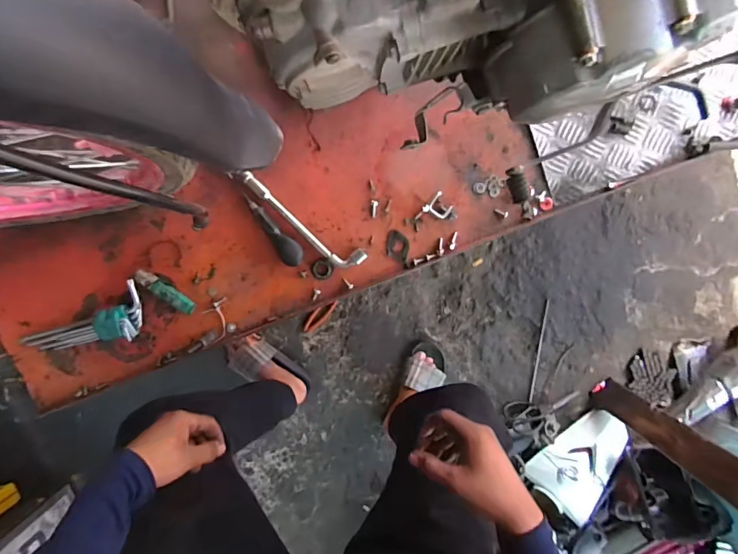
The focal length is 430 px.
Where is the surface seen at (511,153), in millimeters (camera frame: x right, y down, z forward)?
(217, -188, 652)

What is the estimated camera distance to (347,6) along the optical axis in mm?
278

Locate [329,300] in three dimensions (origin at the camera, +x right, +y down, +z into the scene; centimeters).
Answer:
(-6.3, 3.8, 68.4)

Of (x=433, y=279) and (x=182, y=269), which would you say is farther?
(x=433, y=279)

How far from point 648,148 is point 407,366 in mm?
692

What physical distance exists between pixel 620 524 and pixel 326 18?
1.310 meters

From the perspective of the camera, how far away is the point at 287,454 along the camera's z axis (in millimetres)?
1168

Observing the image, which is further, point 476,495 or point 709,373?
point 709,373

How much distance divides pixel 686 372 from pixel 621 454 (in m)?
0.282

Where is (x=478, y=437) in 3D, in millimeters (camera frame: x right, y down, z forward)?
(117, 172, 459)

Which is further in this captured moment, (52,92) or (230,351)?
(230,351)

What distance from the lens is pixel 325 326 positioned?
112.3 cm

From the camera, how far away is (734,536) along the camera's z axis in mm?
961

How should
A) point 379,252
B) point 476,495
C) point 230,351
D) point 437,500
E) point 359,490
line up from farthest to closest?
point 359,490
point 230,351
point 379,252
point 437,500
point 476,495

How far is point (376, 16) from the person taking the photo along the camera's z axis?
11.12 inches

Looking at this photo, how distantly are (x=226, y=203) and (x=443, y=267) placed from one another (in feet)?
2.011

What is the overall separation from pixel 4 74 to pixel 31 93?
0.052 ft

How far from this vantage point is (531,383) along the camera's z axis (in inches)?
44.73

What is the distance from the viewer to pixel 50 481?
1151 millimetres

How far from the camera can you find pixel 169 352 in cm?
69.9

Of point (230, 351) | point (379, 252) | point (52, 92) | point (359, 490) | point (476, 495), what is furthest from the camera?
point (359, 490)

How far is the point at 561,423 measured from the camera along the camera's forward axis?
1.118 meters

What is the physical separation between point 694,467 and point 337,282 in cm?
76.3
